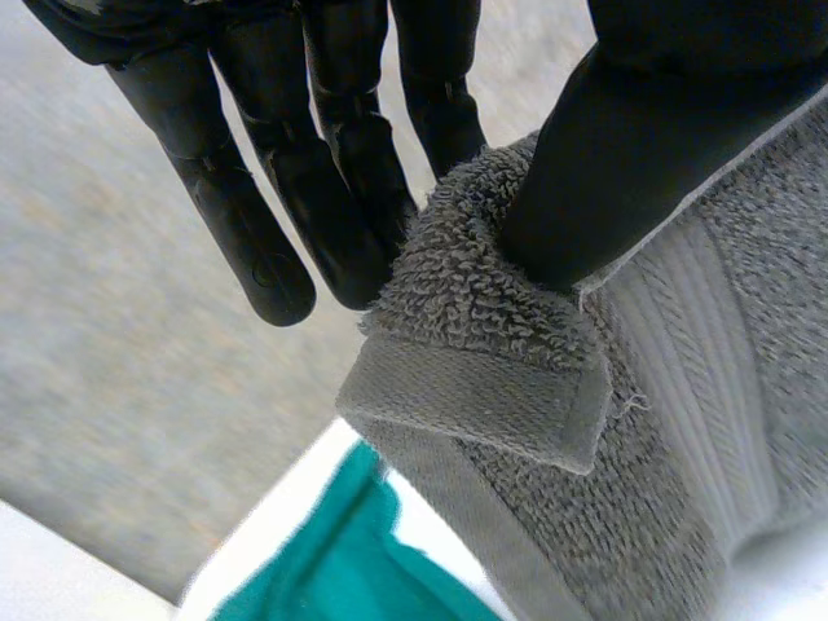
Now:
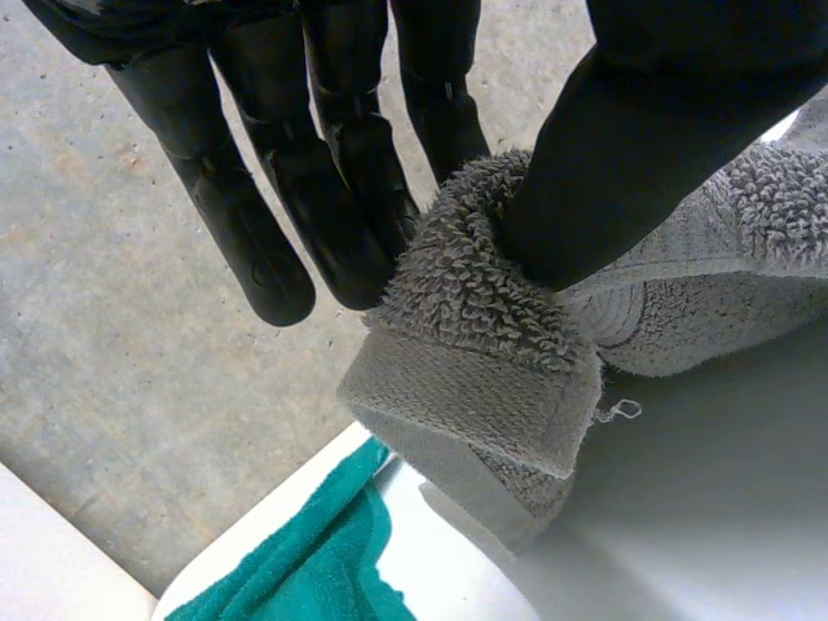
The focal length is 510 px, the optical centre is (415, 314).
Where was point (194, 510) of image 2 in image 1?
[200, 520]
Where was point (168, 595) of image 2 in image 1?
[188, 601]
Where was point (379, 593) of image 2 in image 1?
[404, 553]
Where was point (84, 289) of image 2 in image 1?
[67, 327]
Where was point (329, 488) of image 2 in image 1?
[342, 477]
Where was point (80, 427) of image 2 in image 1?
[80, 459]
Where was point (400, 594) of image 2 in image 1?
[421, 551]
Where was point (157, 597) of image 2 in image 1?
[174, 603]
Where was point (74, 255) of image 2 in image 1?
[53, 296]
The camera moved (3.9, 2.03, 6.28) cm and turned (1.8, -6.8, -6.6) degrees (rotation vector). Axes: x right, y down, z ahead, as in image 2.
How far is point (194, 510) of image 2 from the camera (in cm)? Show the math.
Match in image 1: (200, 520)
Lens distortion: small
Corrected for the turn = (200, 520) rotated by (-1.8, 6.8, 6.6) degrees = (244, 507)
Shift in x = 244 - 194 = 50 px
Pixels from centre = 244 - 415 = -171 px
Depth = (focal length * move right - pixels from centre * move ahead) / shift = (510 * 3.9 - (-171) * 6.28) / 50 = (1989 - (-1073.88)) / 50 = 3062.88 / 50 = 61.3 cm
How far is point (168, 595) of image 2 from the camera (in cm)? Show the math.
Match in image 1: (188, 601)
Lens distortion: small
Corrected for the turn = (188, 601) rotated by (-1.8, 6.8, 6.6) degrees = (223, 584)
Shift in x = 223 - 168 = 55 px
Pixels from centre = 223 - 415 = -192 px
Depth = (focal length * move right - pixels from centre * move ahead) / shift = (510 * 3.9 - (-192) * 6.28) / 55 = (1989 - (-1205.76)) / 55 = 3194.76 / 55 = 58.1 cm
